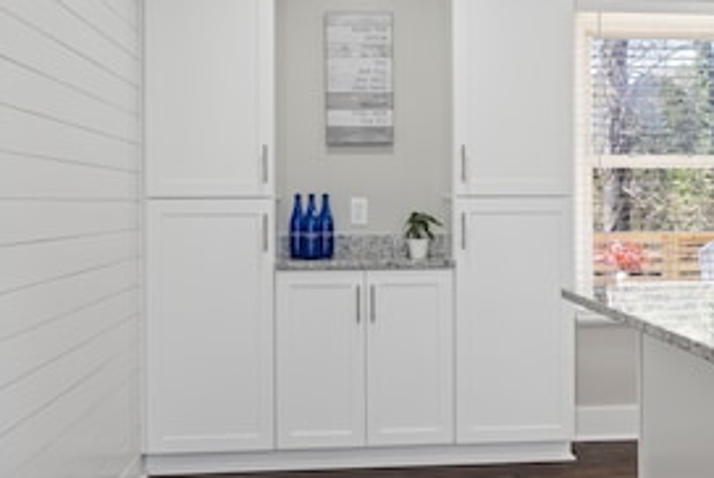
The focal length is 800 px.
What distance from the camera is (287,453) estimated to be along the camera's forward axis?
3693 mm

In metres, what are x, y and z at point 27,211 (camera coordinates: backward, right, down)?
(-2.27, -0.90, -0.08)

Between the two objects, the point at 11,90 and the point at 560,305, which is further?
the point at 560,305

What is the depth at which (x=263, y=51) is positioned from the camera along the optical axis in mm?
3523

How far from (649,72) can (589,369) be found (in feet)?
5.17

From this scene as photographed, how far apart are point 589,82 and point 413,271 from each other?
140cm

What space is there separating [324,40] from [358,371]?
5.30 ft

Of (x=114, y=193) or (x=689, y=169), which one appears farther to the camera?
(x=689, y=169)

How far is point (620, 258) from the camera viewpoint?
13.4 feet

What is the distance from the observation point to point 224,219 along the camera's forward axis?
11.7ft

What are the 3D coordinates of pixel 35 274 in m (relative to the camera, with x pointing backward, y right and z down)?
(-2.33, -0.90, 0.09)

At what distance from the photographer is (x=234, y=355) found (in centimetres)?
360

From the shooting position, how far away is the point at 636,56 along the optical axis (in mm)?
4030

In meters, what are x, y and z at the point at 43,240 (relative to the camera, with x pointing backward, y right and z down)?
(-2.40, -0.90, 0.00)

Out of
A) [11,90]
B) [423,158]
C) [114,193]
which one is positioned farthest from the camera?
[423,158]

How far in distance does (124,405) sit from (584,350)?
7.20 feet

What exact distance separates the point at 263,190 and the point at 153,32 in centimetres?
83

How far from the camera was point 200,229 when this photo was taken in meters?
3.55

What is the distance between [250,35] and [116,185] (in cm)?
89

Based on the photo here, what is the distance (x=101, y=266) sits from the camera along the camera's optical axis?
299cm

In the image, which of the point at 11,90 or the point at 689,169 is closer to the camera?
the point at 11,90

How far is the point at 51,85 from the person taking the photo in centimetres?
245

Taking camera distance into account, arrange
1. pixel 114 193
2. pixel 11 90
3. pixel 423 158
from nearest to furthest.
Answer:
pixel 11 90
pixel 114 193
pixel 423 158
